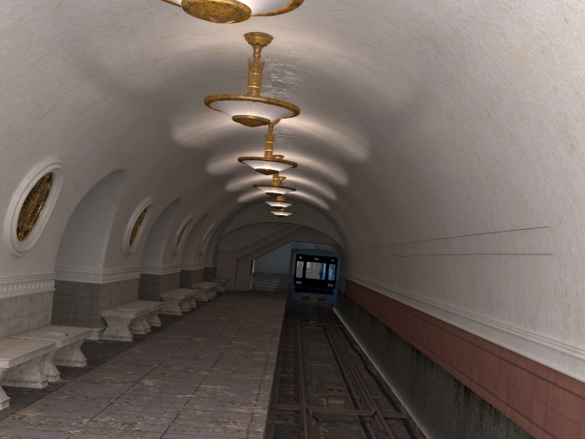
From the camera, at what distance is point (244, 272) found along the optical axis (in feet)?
114

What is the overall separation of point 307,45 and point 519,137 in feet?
9.45

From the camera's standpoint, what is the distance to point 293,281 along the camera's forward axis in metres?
35.0

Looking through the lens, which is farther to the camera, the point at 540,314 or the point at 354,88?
the point at 354,88

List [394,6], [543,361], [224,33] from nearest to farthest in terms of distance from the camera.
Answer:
[394,6]
[543,361]
[224,33]

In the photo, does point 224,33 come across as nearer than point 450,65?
No

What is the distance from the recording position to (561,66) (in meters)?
4.82

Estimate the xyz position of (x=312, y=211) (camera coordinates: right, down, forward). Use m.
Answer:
(0.86, -0.34, 32.27)

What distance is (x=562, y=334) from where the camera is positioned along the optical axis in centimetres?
628

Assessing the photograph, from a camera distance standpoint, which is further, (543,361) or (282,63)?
(282,63)

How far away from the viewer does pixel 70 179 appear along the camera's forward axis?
33.8 ft

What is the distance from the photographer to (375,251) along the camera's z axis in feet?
67.2

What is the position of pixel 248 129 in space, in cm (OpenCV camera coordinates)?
(-79, -163, 1419)

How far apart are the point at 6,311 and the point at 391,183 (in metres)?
6.58

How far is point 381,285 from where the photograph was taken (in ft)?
63.5

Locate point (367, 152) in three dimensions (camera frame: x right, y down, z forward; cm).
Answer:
(124, -109, 1270)

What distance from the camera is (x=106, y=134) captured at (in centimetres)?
1025

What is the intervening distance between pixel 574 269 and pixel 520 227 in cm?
129

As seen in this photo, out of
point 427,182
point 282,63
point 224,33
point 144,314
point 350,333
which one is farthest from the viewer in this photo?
point 350,333

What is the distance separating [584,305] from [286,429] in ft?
23.9

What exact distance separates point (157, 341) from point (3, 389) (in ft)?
17.8

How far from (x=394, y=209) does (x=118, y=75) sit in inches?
281

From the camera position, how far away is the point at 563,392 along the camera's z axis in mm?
6168
